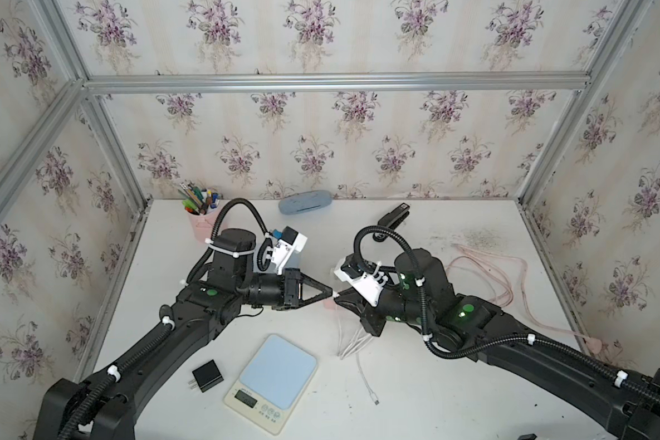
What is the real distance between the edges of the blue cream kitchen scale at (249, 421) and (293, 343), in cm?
17.8
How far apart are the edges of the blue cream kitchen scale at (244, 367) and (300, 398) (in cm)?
13.6
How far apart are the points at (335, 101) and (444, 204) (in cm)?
45.8
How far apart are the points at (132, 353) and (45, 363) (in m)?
0.512
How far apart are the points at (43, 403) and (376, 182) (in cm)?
98.3
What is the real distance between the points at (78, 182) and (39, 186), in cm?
12.8
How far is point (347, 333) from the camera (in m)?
0.931
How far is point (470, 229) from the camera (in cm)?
116.2
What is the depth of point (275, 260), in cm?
72.3
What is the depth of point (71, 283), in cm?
94.8
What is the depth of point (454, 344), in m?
0.563
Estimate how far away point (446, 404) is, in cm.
84.6
